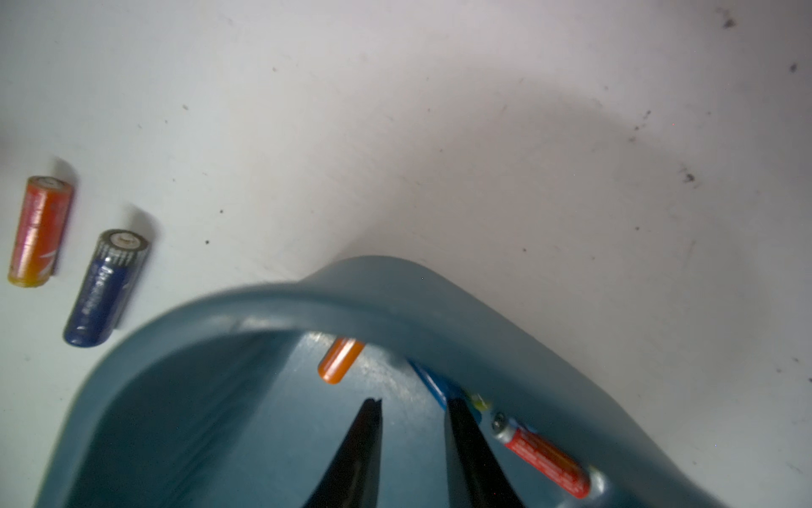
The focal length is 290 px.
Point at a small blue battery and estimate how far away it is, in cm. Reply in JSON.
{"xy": [119, 255], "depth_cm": 10.3}
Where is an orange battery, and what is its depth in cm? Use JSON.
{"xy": [345, 350], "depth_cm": 10.7}
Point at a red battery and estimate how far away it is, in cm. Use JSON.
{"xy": [528, 445], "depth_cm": 10.3}
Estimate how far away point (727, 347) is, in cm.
10.0
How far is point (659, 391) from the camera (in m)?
0.107
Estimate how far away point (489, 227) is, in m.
0.097
